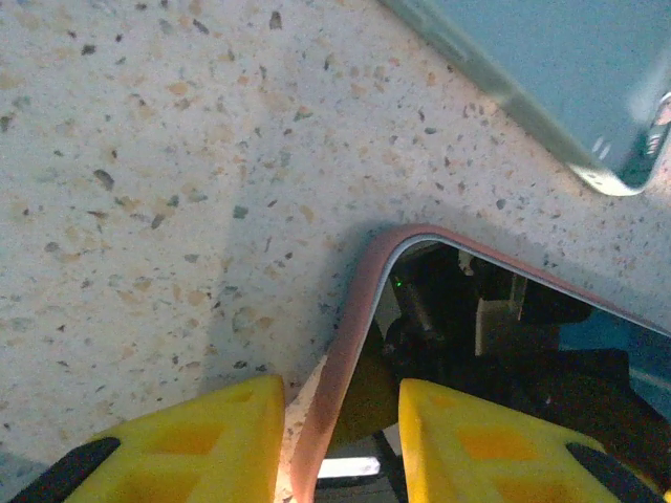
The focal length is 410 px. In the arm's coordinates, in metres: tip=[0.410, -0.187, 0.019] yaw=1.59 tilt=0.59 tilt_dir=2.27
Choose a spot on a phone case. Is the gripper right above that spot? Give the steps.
Phone case: pixel (356, 314)
Where the gripper would land: (341, 400)
Offset right in the image ~ 0.003 m
Offset up in the image ~ 0.020 m
Image right, in the arm's axes = (cos(yaw), sin(yaw)) = (cos(1.59), sin(1.59)) = (-0.019, 1.000)
Image up, in the arm's axes = (-sin(yaw), cos(yaw)) = (-1.000, -0.019)
Move = offset right * image right + offset up * image up = 0.003 * (-0.019, 1.000) + 0.020 * (-1.000, -0.019) = (-0.020, 0.003) m
New position = tip + move = (0.410, -0.187) + (-0.020, 0.003) = (0.390, -0.184) m
Length of the move = sqrt((-0.020)**2 + 0.003**2) = 0.02022 m
Lined up (within 0.02 m)? 0.02022 >= 0.02, so no
